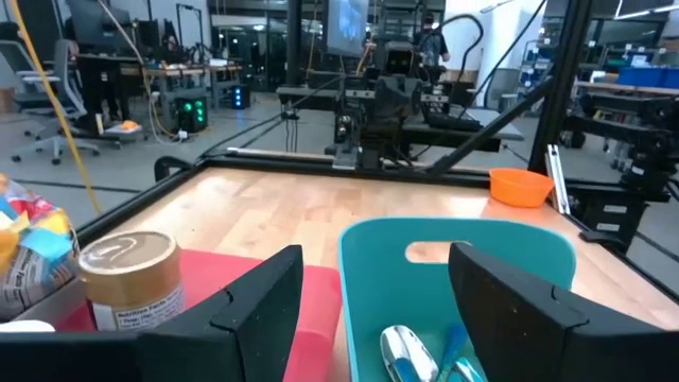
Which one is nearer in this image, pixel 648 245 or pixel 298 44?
pixel 298 44

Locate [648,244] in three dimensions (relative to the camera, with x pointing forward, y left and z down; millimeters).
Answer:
(2544, -2295, 375)

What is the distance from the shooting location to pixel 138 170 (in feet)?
10.79

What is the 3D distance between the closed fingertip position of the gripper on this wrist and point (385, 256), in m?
0.19

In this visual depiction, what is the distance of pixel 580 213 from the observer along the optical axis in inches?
29.83

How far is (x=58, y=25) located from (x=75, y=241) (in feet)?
15.04

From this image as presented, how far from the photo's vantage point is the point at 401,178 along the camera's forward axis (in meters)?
0.76

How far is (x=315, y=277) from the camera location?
315 millimetres

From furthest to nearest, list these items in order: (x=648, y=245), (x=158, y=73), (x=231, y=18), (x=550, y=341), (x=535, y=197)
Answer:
(x=231, y=18) > (x=158, y=73) > (x=648, y=245) > (x=535, y=197) > (x=550, y=341)

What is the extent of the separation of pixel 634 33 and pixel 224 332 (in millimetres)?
6270

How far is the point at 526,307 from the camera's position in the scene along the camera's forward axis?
2.66 inches

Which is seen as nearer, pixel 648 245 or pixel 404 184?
pixel 404 184

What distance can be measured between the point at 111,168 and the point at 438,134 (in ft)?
11.18

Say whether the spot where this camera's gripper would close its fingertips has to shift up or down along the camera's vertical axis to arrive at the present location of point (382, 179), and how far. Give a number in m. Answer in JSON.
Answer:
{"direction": "up", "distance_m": 0.051}

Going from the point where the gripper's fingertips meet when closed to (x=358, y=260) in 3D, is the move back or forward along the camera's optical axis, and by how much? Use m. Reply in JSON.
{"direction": "forward", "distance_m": 0.163}

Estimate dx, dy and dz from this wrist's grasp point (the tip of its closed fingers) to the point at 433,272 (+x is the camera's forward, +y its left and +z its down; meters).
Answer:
(0.194, -0.070, 0.050)

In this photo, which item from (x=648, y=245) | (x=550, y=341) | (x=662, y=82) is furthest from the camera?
(x=662, y=82)

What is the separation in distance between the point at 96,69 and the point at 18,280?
454.5 centimetres

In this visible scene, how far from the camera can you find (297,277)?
0.10 metres

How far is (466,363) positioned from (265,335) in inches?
10.84

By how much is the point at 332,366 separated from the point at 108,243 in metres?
0.20

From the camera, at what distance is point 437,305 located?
31.3cm

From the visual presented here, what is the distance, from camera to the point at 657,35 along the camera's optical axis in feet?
14.35

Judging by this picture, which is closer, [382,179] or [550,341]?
[550,341]

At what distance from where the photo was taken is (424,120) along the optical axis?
1078 millimetres

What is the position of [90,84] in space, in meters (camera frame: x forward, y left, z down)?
(3.700, 2.739, -1.199)

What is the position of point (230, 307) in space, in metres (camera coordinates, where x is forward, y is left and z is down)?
(0.066, 0.022, 0.022)
